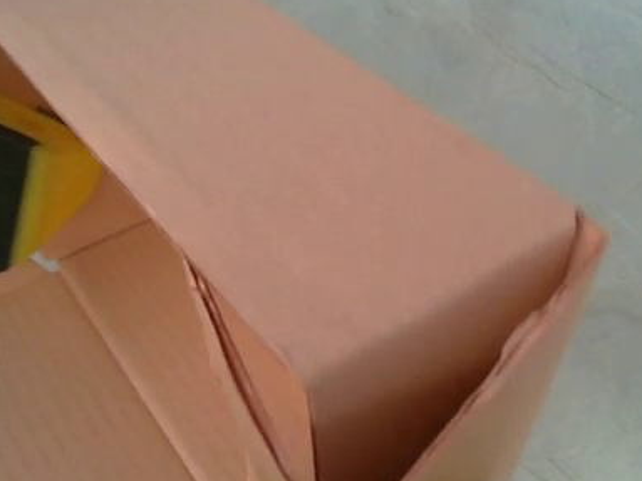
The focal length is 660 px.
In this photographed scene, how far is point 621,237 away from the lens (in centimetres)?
22.1

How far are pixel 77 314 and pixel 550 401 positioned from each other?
15.1 cm

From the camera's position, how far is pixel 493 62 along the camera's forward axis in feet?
0.838

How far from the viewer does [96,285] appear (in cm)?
20.7

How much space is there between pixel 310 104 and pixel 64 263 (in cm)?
15.2

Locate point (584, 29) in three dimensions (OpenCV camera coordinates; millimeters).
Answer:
(101, -81, 252)

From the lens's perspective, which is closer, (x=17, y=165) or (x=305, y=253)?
(x=305, y=253)

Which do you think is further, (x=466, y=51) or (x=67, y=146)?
(x=466, y=51)

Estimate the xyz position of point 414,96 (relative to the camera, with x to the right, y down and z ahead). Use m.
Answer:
(0.037, -0.056, 0.258)

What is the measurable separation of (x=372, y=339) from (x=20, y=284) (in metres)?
0.176

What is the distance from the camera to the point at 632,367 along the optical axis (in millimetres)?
206

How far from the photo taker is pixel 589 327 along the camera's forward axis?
0.700 feet

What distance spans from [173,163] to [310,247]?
0.021 metres

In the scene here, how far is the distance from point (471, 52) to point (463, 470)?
213 millimetres

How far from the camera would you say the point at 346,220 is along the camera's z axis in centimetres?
6.9

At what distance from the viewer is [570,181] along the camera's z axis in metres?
0.232

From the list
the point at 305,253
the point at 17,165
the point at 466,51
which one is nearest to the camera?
the point at 305,253

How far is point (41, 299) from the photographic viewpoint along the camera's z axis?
0.203 meters

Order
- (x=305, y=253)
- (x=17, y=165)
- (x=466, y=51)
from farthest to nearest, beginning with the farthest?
(x=466, y=51) > (x=17, y=165) > (x=305, y=253)

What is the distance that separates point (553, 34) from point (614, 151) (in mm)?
54

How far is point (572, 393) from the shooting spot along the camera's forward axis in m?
0.207

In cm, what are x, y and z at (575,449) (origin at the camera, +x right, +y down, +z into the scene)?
(8.1, 6.7, 20.1)
